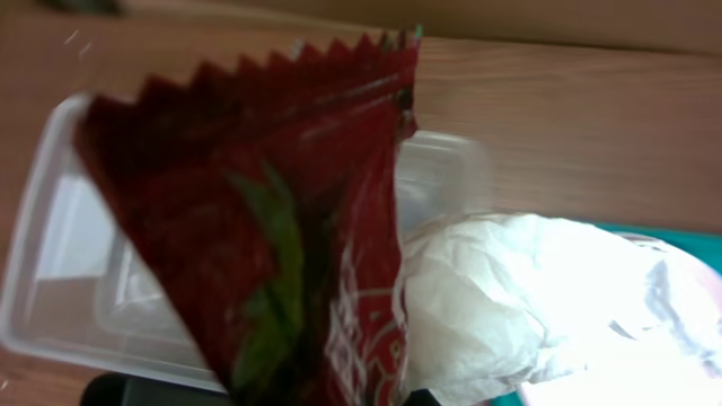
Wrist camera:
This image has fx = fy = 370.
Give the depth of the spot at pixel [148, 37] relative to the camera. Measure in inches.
~15.8 in
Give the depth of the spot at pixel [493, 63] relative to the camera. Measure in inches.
~14.2 in
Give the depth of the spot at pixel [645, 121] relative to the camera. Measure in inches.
~13.4 in
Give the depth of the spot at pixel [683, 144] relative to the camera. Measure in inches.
~13.2 in
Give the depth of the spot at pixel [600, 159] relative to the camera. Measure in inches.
~13.4 in
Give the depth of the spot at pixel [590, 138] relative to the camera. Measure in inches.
~13.5 in
